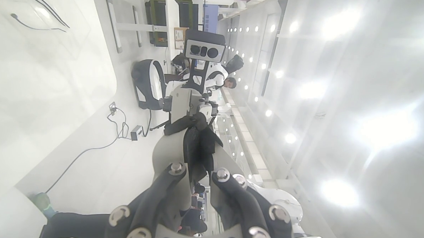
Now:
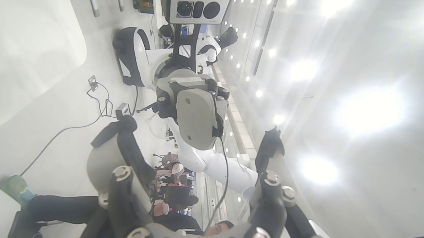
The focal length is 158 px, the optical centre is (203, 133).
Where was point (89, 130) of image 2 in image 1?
[106, 151]
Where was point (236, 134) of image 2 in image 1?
[247, 154]
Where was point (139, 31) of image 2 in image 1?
[154, 62]
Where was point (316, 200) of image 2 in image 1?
[341, 226]
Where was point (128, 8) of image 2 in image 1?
[145, 44]
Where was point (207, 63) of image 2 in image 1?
[216, 87]
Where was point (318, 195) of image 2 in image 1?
[342, 221]
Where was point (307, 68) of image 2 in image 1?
[316, 87]
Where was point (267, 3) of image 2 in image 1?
[271, 31]
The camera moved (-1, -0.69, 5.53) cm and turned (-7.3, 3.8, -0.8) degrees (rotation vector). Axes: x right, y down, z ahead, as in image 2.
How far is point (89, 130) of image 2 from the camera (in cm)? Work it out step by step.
Match in image 1: (106, 151)
Lens distortion: small
With the camera's turn undone = (106, 151) rotated by (7.3, -3.8, 0.8) degrees = (91, 130)
Shift in x = 91 - 89 = 2 px, too small to triangulate
Depth ≈ 148.6 cm
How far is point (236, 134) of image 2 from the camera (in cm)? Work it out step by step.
Match in image 1: (247, 154)
Lens distortion: small
With the camera's turn undone = (247, 154) rotated by (7.3, -3.8, 0.8) degrees = (235, 134)
Shift in x = 235 - 236 = -1 px, too small to triangulate
Depth ≈ 651.3 cm
